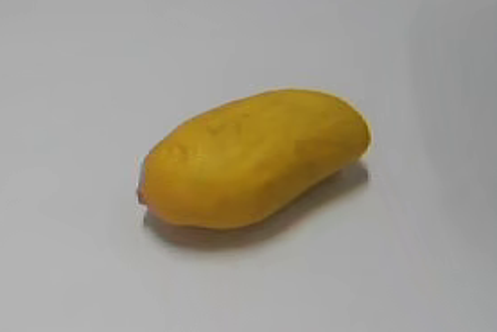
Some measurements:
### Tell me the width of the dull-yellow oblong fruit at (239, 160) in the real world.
55 mm

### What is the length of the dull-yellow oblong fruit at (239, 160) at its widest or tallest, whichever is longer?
103 mm

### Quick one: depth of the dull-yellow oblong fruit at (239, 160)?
389 mm

